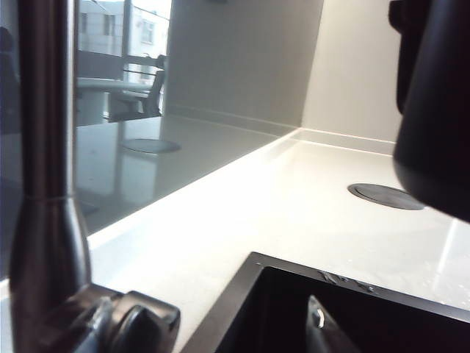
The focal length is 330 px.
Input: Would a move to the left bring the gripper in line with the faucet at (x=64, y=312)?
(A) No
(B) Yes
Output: (B) Yes
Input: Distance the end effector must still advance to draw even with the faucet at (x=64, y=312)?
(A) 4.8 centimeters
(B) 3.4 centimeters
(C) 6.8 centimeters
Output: (A) 4.8 centimeters
